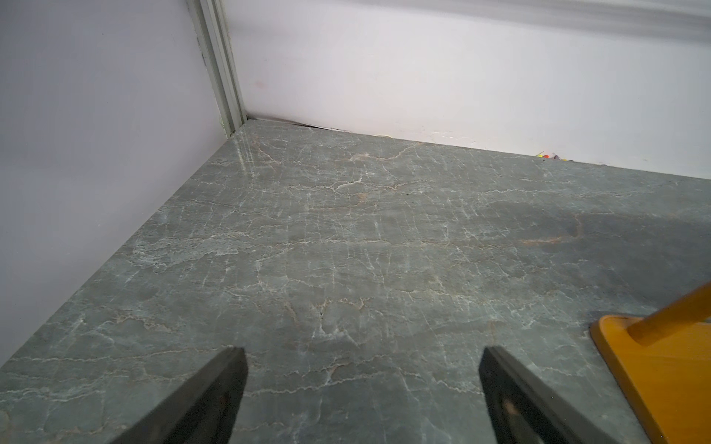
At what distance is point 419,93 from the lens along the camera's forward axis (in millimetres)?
420

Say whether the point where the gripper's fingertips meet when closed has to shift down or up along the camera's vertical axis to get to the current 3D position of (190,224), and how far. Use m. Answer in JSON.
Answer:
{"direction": "up", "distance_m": 0.045}

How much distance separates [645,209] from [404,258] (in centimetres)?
34.6

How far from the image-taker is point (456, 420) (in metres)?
0.164

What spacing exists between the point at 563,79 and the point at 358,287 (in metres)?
0.434

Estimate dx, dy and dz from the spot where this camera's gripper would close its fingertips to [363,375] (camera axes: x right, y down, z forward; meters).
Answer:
(0.004, 0.054, 0.084)

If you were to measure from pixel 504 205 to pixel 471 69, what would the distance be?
218mm

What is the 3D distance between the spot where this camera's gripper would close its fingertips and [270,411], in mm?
110

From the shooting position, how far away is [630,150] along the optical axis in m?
0.419

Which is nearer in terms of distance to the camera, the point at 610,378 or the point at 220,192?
the point at 610,378

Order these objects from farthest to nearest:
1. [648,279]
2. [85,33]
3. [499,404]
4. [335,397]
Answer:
[648,279]
[85,33]
[335,397]
[499,404]

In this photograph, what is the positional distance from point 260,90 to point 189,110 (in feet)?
0.469

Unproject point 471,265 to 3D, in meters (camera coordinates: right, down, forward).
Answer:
(0.114, 0.043, 0.251)

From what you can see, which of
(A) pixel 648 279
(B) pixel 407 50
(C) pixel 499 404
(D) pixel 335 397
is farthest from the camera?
(B) pixel 407 50

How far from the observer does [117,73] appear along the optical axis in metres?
0.251

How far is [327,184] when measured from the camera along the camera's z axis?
32.7cm

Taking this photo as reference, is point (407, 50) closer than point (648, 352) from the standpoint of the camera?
No

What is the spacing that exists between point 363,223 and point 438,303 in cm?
11.1

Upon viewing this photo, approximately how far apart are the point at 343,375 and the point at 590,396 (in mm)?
176

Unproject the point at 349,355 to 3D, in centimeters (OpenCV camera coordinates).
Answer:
(-0.7, 9.6, 18.8)

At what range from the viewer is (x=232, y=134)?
16.61 inches

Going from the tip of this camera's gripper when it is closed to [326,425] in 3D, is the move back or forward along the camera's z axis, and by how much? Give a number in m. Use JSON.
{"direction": "forward", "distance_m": 0.063}

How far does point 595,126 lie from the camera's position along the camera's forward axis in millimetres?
407

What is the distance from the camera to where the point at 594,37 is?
0.348m

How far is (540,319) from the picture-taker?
21.5cm

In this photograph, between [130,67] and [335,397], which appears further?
[130,67]

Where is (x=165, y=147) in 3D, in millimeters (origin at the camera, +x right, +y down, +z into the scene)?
(-234, -82, 302)
